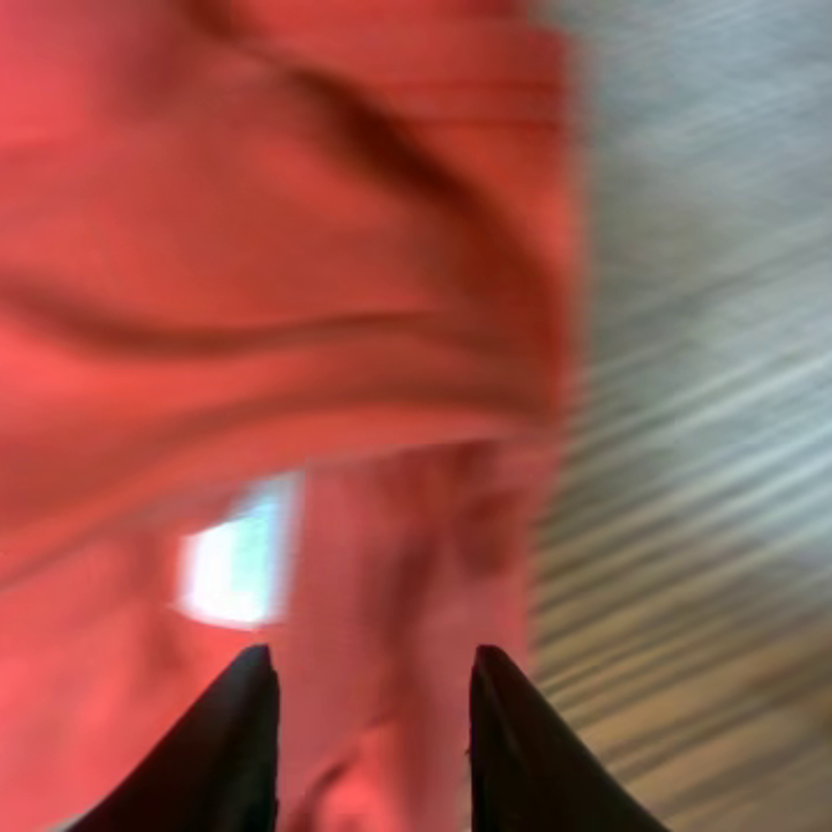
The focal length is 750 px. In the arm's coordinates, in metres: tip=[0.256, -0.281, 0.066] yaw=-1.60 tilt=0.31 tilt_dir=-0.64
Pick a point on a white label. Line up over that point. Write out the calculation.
White label: at (236, 553)
Going straight down, the gripper lands at: (314, 497)
Offset right in the picture: about -0.018 m
Offset up in the picture: about -0.013 m
Picture right, in the arm's axes = (cos(yaw), sin(yaw)) = (cos(-1.60), sin(-1.60)) = (-0.029, -1.000)
Picture up, in the arm's axes = (-sin(yaw), cos(yaw)) = (1.000, -0.029)
Move = offset right * picture right + offset up * picture up = -0.018 * (-0.029, -1.000) + (-0.013) * (1.000, -0.029) = (-0.012, 0.018) m
New position = tip + move = (0.256, -0.281) + (-0.012, 0.018) = (0.244, -0.263) m
Distance to move = sqrt((-0.012)^2 + 0.018^2) = 0.022 m
Lined up already (within 0.02 m)? 0.022 >= 0.02, so no
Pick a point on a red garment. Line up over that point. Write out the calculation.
Red garment: at (98, 257)
Going straight down, the gripper lands at: (314, 497)
Offset right in the picture: about -0.045 m
Offset up in the picture: about 0.054 m
Picture right, in the arm's axes = (cos(yaw), sin(yaw)) = (cos(-1.60), sin(-1.60)) = (-0.029, -1.000)
Picture up, in the arm's axes = (-sin(yaw), cos(yaw)) = (1.000, -0.029)
Move = offset right * picture right + offset up * picture up = -0.045 * (-0.029, -1.000) + 0.054 * (1.000, -0.029) = (0.055, 0.043) m
New position = tip + move = (0.256, -0.281) + (0.055, 0.043) = (0.311, -0.238) m
Distance to move = sqrt(0.055^2 + 0.043^2) = 0.070 m
Lined up already (within 0.02 m)? 0.070 >= 0.02, so no
